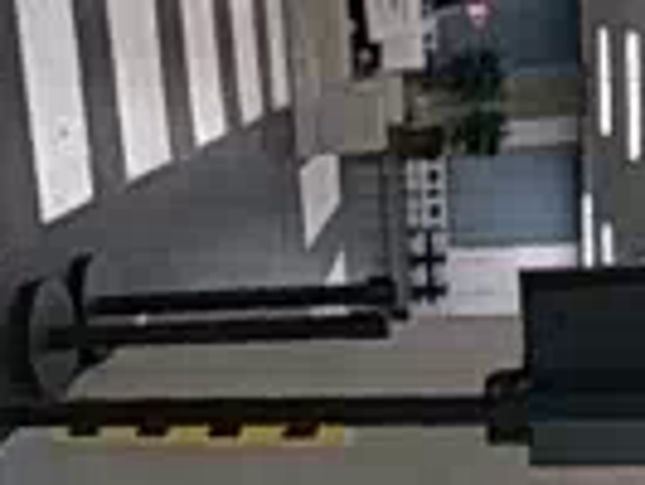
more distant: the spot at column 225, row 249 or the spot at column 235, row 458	spot at column 225, row 249
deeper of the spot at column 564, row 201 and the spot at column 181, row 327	spot at column 564, row 201
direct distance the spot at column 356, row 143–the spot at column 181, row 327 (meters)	4.70
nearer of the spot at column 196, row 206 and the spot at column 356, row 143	spot at column 196, row 206
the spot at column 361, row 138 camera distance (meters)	7.24
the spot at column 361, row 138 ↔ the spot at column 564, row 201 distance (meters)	5.99
